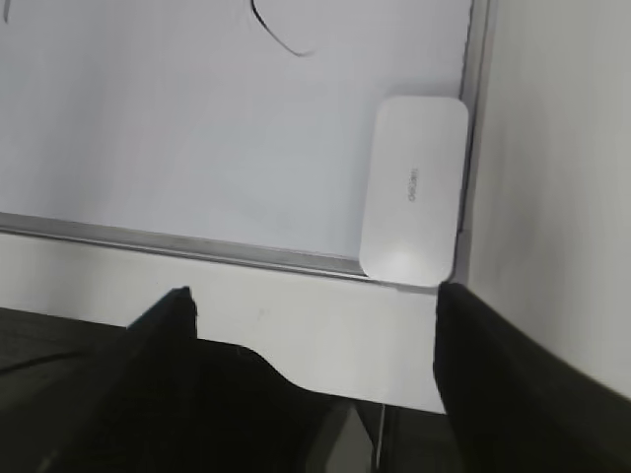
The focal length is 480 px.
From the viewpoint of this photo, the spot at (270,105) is 15 inches away.
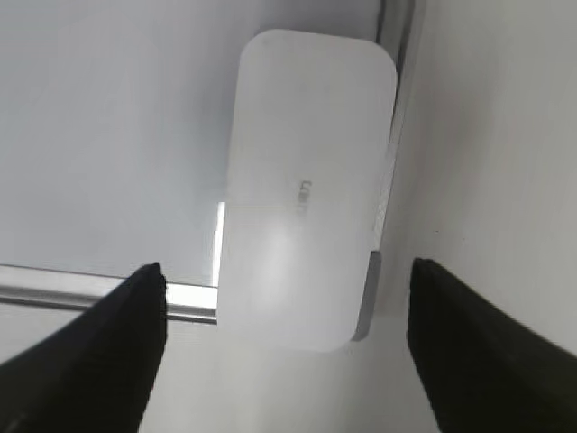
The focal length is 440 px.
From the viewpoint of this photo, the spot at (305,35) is 7 inches away.
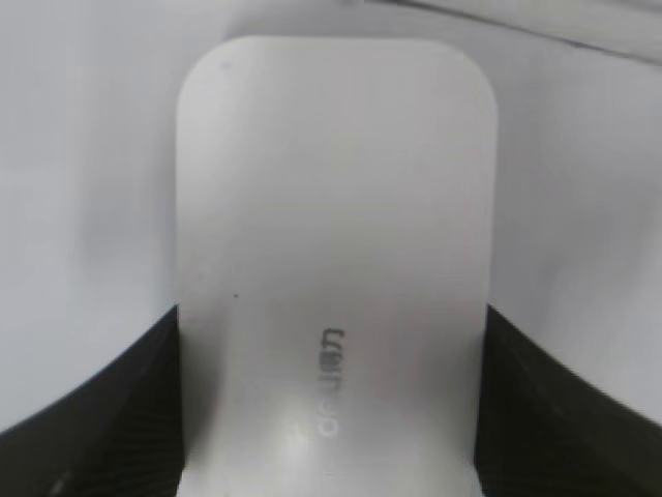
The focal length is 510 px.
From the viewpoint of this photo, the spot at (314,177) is 4 inches away.
